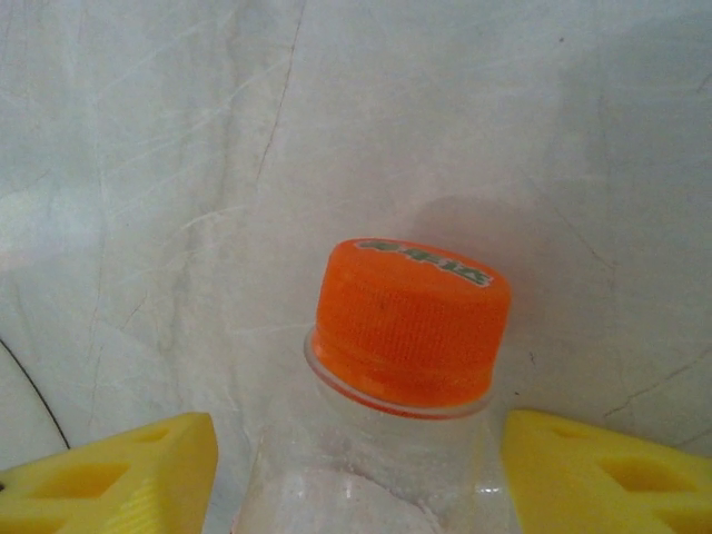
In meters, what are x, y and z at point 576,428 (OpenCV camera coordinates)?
(0.041, 0.029, 0.078)

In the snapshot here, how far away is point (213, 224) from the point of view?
0.120 m

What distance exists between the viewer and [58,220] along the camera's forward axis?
0.164m

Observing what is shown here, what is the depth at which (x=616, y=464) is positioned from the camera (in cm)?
6.9

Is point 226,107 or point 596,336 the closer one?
point 596,336

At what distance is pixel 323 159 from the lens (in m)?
0.096

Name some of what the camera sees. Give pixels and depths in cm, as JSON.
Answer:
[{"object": "orange-capped bottle", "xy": [406, 323], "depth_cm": 6.3}]

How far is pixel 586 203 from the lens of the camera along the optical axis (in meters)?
0.072

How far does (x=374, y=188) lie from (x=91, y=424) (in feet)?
0.625

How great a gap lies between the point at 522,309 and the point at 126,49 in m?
0.121

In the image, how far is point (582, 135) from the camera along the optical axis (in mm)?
70

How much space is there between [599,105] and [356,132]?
0.144 ft

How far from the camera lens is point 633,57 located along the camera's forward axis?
2.50 inches

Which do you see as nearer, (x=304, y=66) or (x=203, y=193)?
(x=304, y=66)

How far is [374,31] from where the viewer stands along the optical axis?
82 millimetres

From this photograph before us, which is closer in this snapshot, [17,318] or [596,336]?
[596,336]

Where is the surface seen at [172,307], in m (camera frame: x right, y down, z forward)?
(-0.058, 0.013, 0.142)
